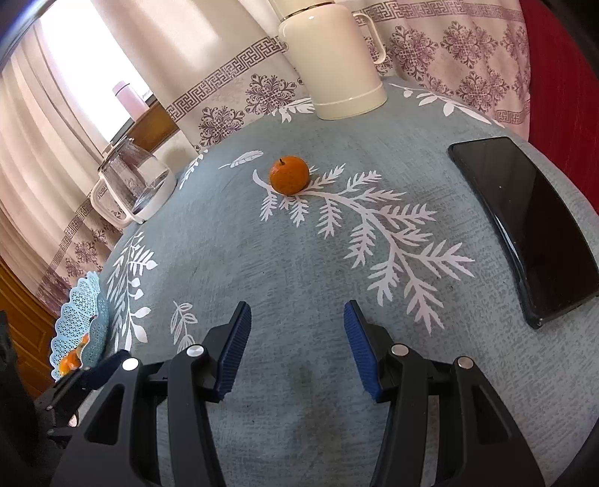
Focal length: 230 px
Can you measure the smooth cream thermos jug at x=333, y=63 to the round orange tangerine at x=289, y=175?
19.4 cm
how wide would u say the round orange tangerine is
4.1 cm
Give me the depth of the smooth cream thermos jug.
23.9 cm
